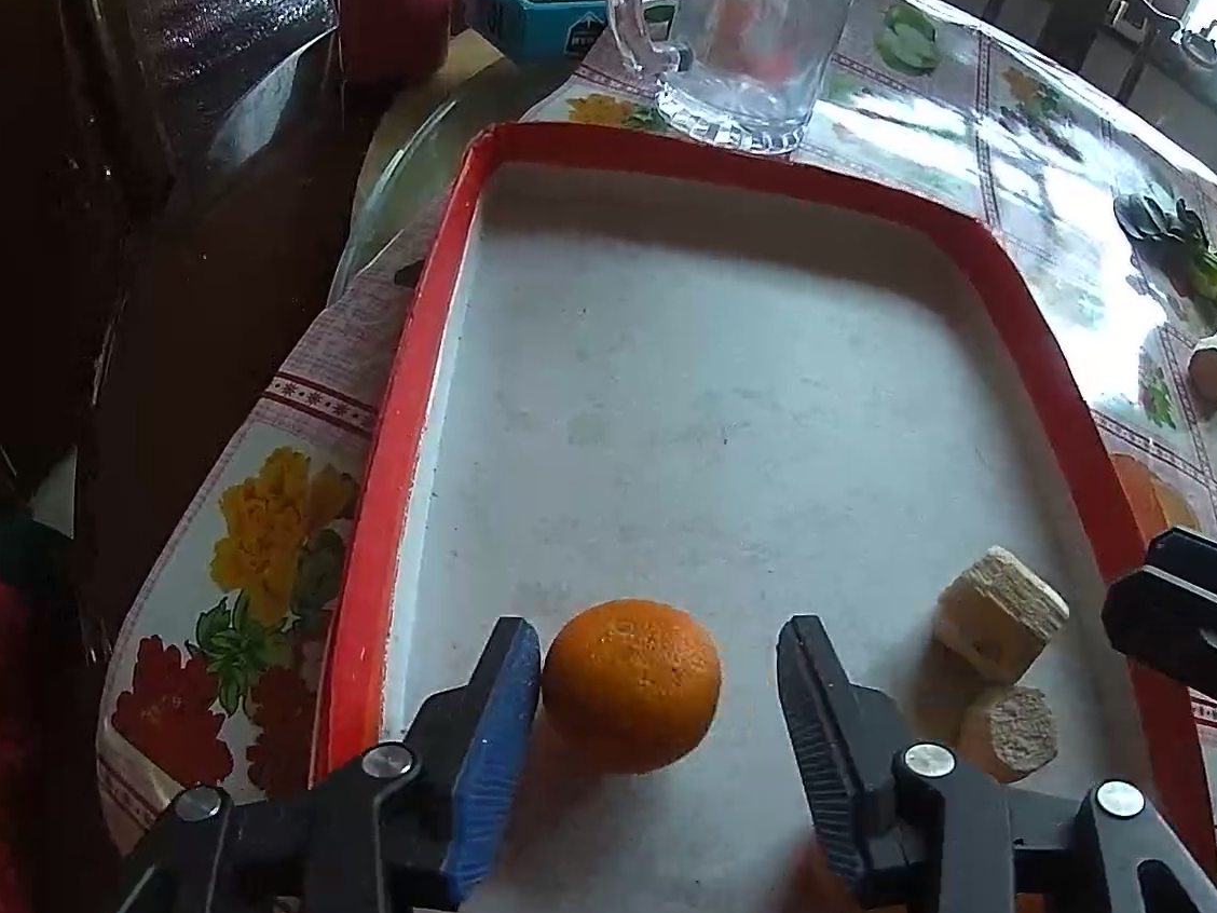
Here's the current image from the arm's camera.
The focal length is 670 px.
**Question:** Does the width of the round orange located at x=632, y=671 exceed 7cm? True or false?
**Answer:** false

